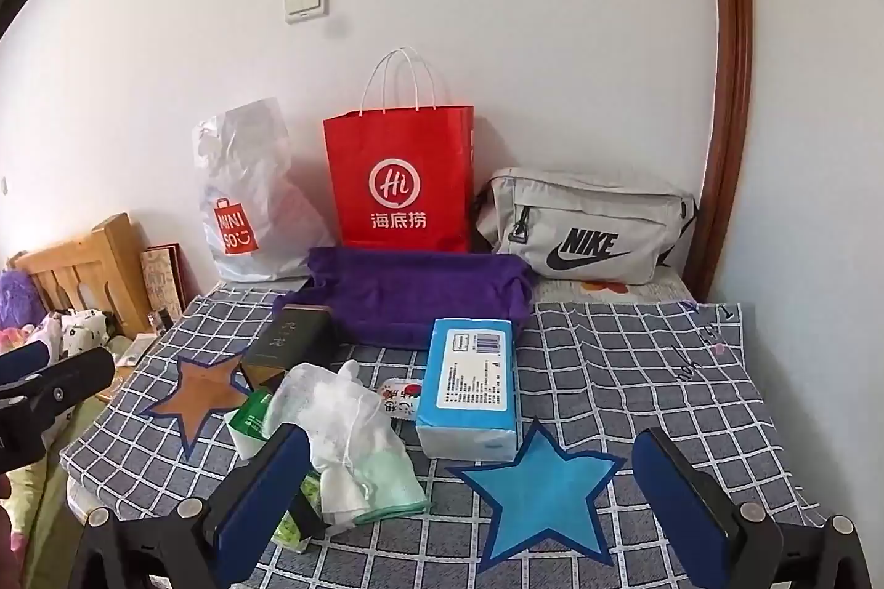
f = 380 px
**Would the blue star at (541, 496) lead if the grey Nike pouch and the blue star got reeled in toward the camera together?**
yes

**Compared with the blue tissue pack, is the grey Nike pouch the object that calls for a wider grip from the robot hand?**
yes

